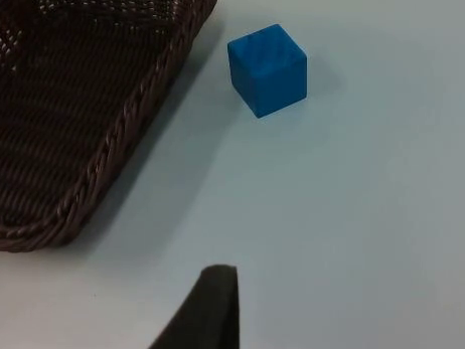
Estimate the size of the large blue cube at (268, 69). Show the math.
Physical size ≈ 6.6 cm
Edges: (253, 33), (285, 106)
Size in pixels = √((285 - 253)² + (106 - 33)²) = 80 px
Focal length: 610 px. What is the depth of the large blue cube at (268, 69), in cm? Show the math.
Distance from the camera = focal length · physical size / size in pixels = 610 · 6.6 / 80 = 50.3 cm
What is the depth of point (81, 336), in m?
0.394
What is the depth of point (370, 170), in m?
0.471
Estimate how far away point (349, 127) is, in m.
0.501
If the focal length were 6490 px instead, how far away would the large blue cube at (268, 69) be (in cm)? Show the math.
Distance from the camera = focal length · physical size / size in pixels = 6490 · 6.6 / 80 = 535.4 cm
